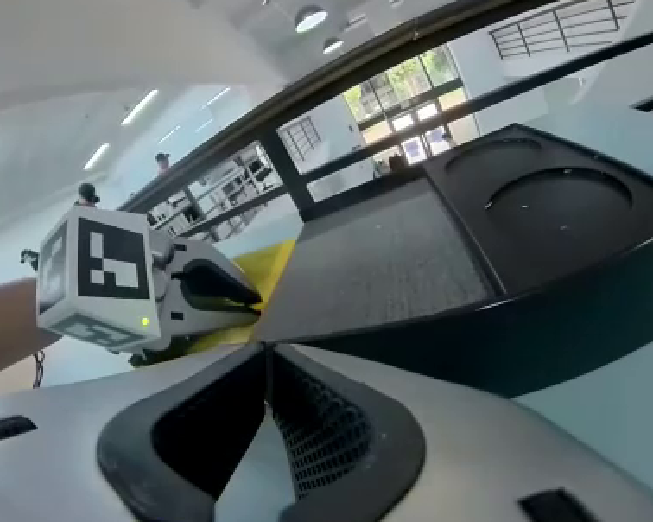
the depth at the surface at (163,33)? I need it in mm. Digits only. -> 1999
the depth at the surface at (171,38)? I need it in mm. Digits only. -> 2144
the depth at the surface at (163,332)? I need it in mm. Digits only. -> 180
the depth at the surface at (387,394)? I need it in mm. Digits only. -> 75
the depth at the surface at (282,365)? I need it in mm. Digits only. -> 101
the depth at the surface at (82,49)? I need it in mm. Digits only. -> 1131
